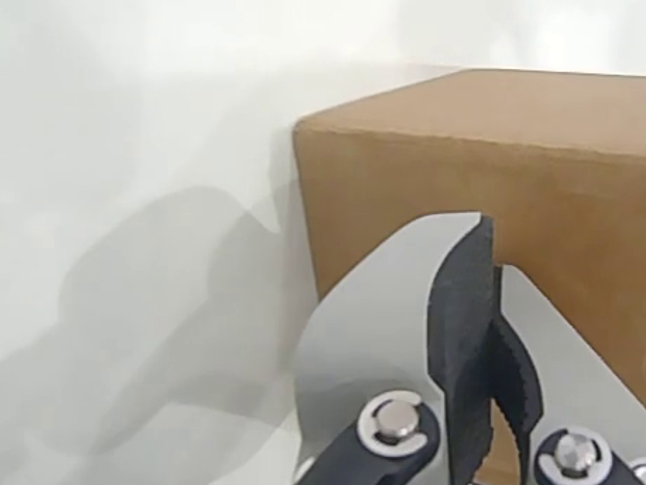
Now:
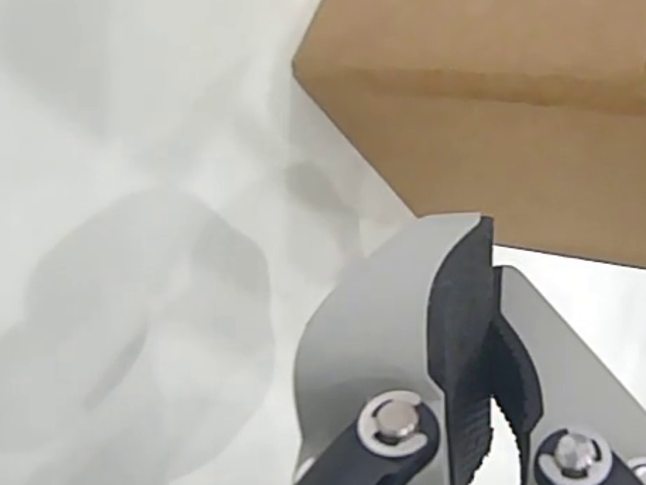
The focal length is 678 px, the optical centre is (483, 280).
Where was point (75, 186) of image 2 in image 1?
[225, 271]
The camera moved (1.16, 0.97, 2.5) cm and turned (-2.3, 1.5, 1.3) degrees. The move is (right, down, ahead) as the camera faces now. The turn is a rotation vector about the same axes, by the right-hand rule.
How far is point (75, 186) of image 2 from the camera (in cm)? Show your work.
Same point in image 1: (225, 271)
Lens distortion: too large to triangulate
Estimated depth: about 11.0 cm
